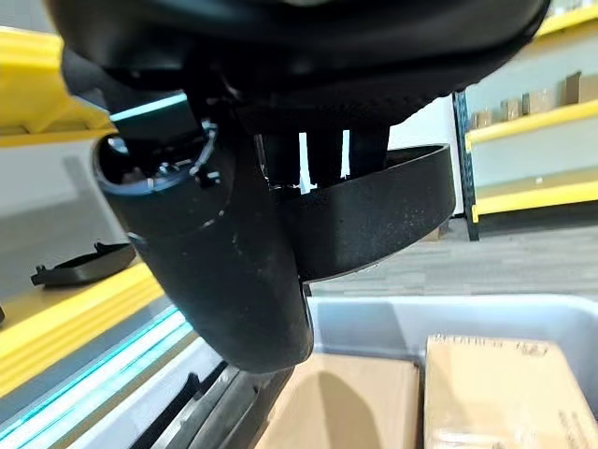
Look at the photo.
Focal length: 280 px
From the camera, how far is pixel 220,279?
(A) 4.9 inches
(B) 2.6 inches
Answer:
B
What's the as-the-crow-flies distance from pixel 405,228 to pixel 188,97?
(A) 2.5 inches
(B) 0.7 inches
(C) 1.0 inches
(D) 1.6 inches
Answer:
A
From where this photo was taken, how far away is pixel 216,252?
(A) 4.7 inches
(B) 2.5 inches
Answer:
B
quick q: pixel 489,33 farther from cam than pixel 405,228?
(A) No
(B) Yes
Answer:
A
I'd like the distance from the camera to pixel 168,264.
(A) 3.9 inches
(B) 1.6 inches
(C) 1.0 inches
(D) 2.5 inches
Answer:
D
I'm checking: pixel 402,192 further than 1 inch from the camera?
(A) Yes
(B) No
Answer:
A
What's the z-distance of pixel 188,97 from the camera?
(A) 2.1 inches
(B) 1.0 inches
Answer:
A
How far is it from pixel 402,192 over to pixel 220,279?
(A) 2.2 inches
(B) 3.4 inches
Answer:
A
